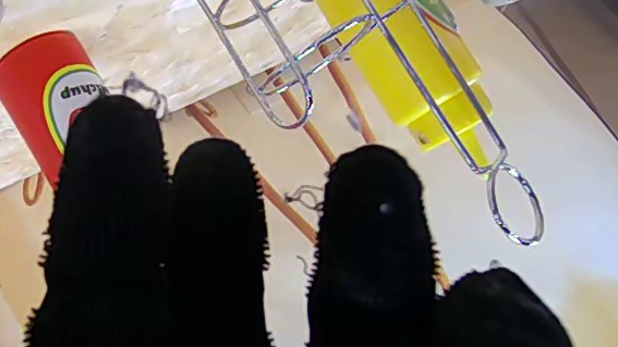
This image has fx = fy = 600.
The spot at [586, 57] has a depth from the camera of 0.791 metres.
The spot at [560, 84] lies at roughly 0.749 metres from the camera.
Ranking the spot at [213, 197] and the spot at [524, 137] by depth, the farther comes out as the spot at [524, 137].
The distance of the spot at [350, 128] from the spot at [614, 258] is about 0.319 metres.
The camera sees the spot at [350, 128] at a depth of 0.590 metres.
